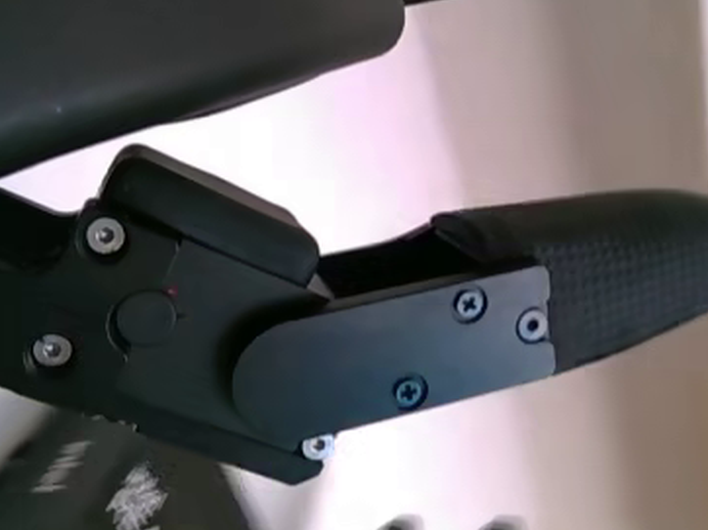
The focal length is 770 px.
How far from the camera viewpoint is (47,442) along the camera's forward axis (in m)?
0.246

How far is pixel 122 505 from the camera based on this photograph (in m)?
0.236

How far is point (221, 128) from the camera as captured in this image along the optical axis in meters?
0.318

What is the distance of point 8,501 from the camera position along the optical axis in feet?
0.755
